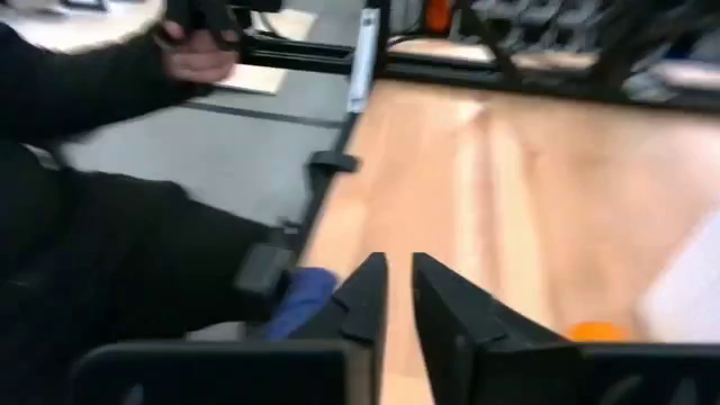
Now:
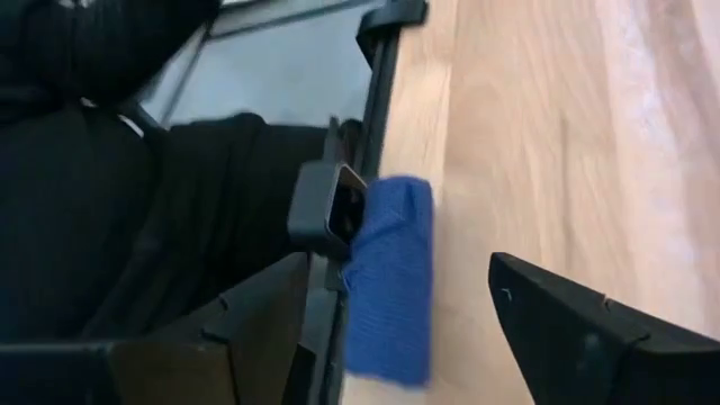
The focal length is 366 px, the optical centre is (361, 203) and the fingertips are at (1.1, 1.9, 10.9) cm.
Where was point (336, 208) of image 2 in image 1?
[278, 279]
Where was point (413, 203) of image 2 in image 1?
[329, 287]
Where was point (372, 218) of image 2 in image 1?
[300, 292]
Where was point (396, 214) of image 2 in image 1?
[317, 292]
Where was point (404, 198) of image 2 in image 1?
[322, 285]
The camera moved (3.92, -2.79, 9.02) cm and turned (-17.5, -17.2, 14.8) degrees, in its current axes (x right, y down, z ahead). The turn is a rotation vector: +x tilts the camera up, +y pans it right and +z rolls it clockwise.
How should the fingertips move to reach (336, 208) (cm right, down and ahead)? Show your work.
In image 1: (278, 279)
Lens distortion: small
Without the rotation = (278, 279) rotated by (17.5, 17.2, -14.8) degrees = (396, 170)
Disparity in x = 396 − 336 = 60 px
Pixels from centre = 396 − 361 = 35 px
Depth = (focal length × move right − pixels from centre × move ahead) / disparity = (366 × 3.92 − 35 × 9.02) / 60 = (1434.72 − 315.7) / 60 = 1119.02 / 60 = 18.7 cm
Right of the camera = (x − centre x) × depth / focal length = (336 − 361) × 18.7 / 366 = -1.3 cm
Down from the camera = (y − centre y) × depth / focal length = (208 − 203) × 18.7 / 366 = 0.3 cm
From the fingertips = (right, down, depth) − fingertips = (-1.3, 0.3, 18.7) − (1.1, 1.9, 10.9) = (-2.4, -1.6, 7.8) cm
Is that point where the fingertips would close? no
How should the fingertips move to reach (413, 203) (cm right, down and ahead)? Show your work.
In image 1: (329, 287)
Lens distortion: small
Without the rotation = (329, 287) rotated by (17.5, 17.2, -14.8) degrees = (447, 166)
Disparity in y = 166 − 203 = -37 px
Pixels from centre = 166 − 203 = -37 px
Depth = (focal length × move down − pixels from centre × move ahead) / disparity = (366 × (-2.79) − (-37) × 9.02) / (-37) = (-1021.14 − (-333.74)) / (-37) = -687.4 / (-37) = 18.6 cm
Right of the camera = (x − centre x) × depth / focal length = (413 − 361) × 18.6 / 366 = 2.6 cm
Down from the camera = (y − centre y) × depth / focal length = (203 − 203) × 18.6 / 366 = 0.0 cm
From the fingertips = (right, down, depth) − fingertips = (2.6, 0.0, 18.6) − (1.1, 1.9, 10.9) = (1.5, -1.9, 7.7) cm
Is that point where the fingertips would close? no
